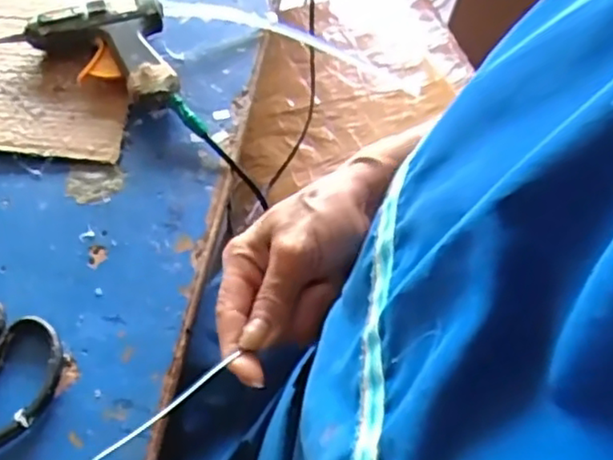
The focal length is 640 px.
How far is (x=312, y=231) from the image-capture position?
341 mm

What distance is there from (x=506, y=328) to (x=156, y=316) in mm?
239

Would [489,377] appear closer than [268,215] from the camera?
Yes

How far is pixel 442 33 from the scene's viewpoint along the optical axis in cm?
85.3

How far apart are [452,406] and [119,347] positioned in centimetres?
23.1

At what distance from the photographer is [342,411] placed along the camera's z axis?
251 millimetres

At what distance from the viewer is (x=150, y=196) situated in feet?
1.43

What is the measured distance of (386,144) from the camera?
0.40m

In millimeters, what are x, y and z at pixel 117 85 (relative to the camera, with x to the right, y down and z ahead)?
(-144, -111, 468)

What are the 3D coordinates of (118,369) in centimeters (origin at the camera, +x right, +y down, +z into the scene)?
(-11.1, 8.3, 36.6)

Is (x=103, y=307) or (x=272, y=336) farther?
(x=103, y=307)

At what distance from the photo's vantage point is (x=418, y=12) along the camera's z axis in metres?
0.88

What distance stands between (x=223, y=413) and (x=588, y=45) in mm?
296

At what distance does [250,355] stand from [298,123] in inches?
19.15

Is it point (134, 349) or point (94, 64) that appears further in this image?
point (94, 64)

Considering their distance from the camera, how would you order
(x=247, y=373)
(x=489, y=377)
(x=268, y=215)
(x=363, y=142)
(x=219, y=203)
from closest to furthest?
(x=489, y=377) < (x=247, y=373) < (x=268, y=215) < (x=219, y=203) < (x=363, y=142)

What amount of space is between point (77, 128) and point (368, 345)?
29.8 cm

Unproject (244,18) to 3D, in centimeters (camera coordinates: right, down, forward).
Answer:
(-5.3, -17.7, 53.3)

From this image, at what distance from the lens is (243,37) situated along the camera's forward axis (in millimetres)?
534

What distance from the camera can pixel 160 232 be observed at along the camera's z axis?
422 millimetres

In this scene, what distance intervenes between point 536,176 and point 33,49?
16.43 inches

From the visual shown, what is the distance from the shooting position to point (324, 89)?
2.592 ft

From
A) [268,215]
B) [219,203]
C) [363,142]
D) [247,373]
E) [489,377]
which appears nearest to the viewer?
[489,377]
